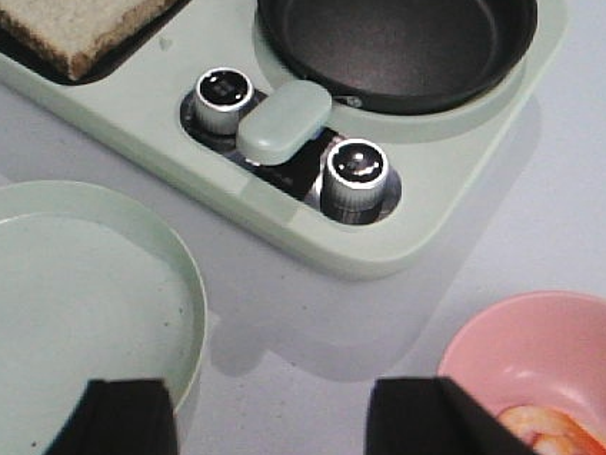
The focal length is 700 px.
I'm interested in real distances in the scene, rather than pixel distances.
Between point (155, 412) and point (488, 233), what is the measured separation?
0.360 meters

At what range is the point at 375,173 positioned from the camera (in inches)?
14.20

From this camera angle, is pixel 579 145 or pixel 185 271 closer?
pixel 185 271

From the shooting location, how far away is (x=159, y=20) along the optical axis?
43.5cm

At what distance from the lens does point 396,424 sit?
99 mm

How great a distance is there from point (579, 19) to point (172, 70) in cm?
32.1

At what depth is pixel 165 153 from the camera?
1.257ft

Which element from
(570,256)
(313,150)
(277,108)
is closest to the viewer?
(277,108)

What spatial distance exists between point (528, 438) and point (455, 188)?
0.432 feet

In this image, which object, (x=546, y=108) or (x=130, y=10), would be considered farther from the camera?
(x=546, y=108)

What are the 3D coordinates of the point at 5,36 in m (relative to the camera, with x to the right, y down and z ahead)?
(-0.181, -0.116, 0.421)

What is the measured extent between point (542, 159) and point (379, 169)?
16.5 centimetres

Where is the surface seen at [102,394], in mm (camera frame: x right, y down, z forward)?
(-33, 27, 113)

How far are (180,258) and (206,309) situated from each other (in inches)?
1.56

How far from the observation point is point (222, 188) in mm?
374

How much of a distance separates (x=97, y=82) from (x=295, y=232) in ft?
0.496

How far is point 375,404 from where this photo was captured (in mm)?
106

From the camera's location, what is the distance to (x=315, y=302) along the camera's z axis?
1.336 ft

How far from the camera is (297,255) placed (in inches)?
15.04

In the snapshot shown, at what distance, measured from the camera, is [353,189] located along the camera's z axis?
0.357 metres

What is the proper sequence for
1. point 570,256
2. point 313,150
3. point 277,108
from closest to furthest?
point 277,108
point 313,150
point 570,256

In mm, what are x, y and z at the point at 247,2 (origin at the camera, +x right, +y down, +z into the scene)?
(-35, -143, 449)

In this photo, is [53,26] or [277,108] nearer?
[277,108]
